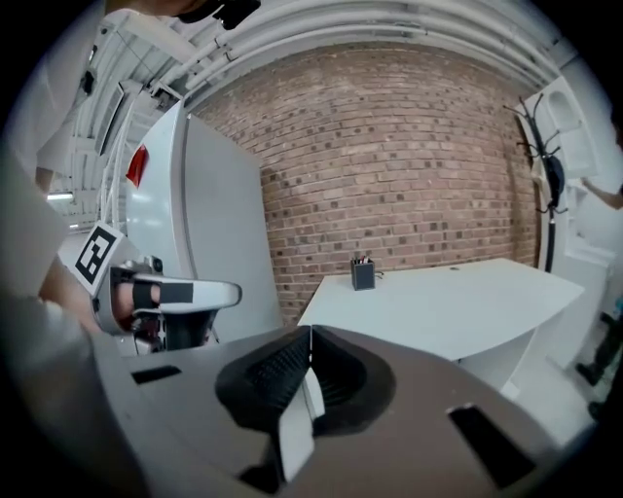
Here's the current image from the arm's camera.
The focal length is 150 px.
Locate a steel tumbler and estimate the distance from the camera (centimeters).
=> I'd need a view that shows the steel tumbler, and this one doesn't.
how much deeper in the frame is the surface at (311,168) than the surface at (187,273)
Use centimeters.
=> 45.0 cm, approximately.
i need the depth for the desk located at (439,302)
Use centimeters.
=> About 41.8 cm.
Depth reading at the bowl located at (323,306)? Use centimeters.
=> This image doesn't seem to have a bowl in it.
